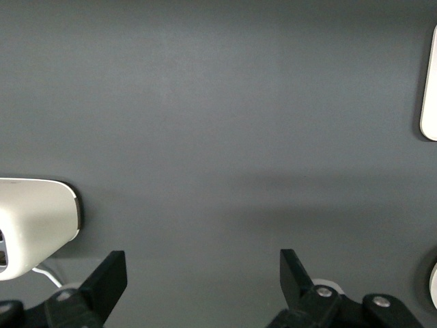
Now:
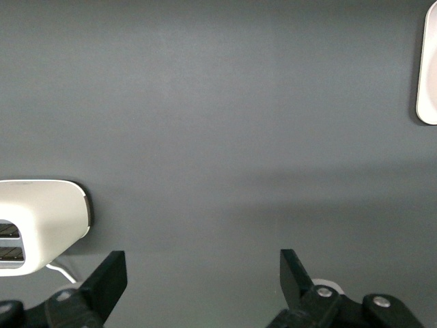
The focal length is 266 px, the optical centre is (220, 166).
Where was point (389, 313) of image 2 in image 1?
on the gripper
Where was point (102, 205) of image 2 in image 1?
[93, 207]
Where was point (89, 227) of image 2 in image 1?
[78, 230]
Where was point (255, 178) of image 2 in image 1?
[253, 187]
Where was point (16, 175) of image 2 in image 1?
[4, 172]
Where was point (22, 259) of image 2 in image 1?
[5, 263]
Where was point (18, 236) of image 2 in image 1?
[2, 239]
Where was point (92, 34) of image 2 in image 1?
[91, 31]
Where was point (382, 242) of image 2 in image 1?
[379, 258]
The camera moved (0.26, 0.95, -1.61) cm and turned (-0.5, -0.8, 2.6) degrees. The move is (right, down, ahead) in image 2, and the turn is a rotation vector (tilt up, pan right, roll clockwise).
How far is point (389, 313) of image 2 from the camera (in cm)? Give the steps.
Match in image 1: it moves with the camera, so can't triangulate
Depth: about 9.1 cm
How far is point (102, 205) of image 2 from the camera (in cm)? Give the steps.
Match in image 1: (93, 207)
Lens distortion: small
With the camera's turn undone = (93, 207) rotated by (0.5, 0.8, -2.6) degrees = (100, 210)
Parallax in y = 210 - 205 = 5 px, too small to triangulate
Depth: about 57.2 cm
